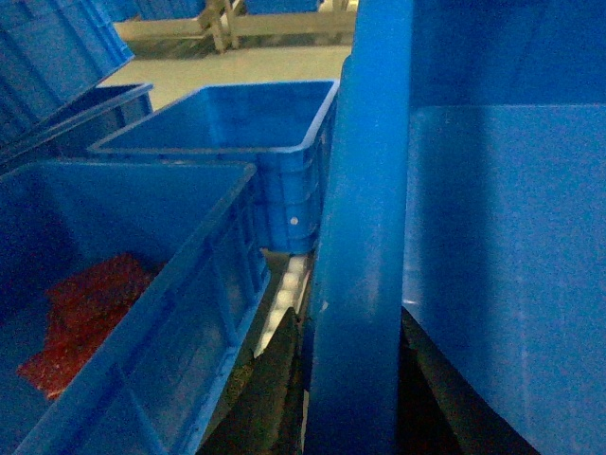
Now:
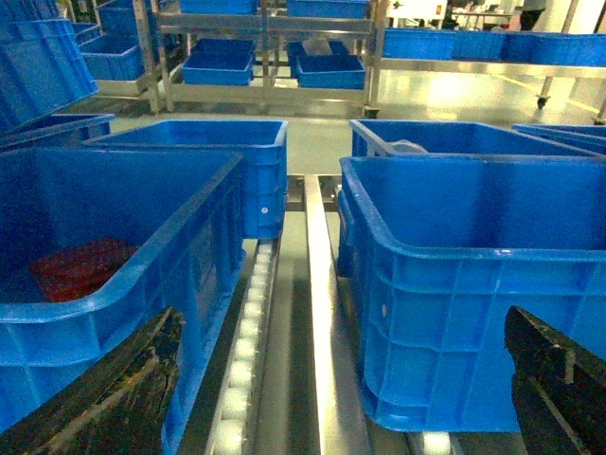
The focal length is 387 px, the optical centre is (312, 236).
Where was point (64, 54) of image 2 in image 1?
[88, 22]
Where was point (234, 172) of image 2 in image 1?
[238, 203]
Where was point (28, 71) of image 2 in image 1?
[47, 54]
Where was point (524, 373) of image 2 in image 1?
on the gripper
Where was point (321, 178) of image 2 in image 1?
hidden
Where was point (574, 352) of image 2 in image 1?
on the gripper
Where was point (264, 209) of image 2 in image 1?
[294, 220]
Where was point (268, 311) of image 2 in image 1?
hidden
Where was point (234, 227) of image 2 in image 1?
[245, 260]
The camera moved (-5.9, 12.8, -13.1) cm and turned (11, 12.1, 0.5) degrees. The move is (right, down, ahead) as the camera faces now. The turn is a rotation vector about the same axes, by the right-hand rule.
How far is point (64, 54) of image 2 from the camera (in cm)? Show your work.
In image 1: (88, 22)
Lens distortion: small
Corrected for the turn = (88, 22) rotated by (-11, -12.1, -0.5) degrees = (-12, 89)
Parallax in x = -12 - 64 = -76 px
Pixels from centre = -12 - 312 = -324 px
Depth = (focal length × move right - pixels from centre × move ahead) / parallax = (387 × (-5.9) - (-324) × (-13.1)) / (-76) = (-2283.3 - 4244.4) / (-76) = -6527.7 / (-76) = 85.9 cm
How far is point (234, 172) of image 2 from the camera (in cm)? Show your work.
In image 1: (238, 203)
Lens distortion: small
Corrected for the turn = (238, 203) rotated by (-11, -12.1, -0.5) degrees = (148, 279)
Parallax in y = 279 - 172 = 107 px
Pixels from centre = 279 - 236 = 43 px
Depth = (focal length × move down - pixels from centre × move ahead) / parallax = (387 × 12.8 - 43 × (-13.1)) / 107 = (4953.6 - (-563.3)) / 107 = 5516.9 / 107 = 51.6 cm
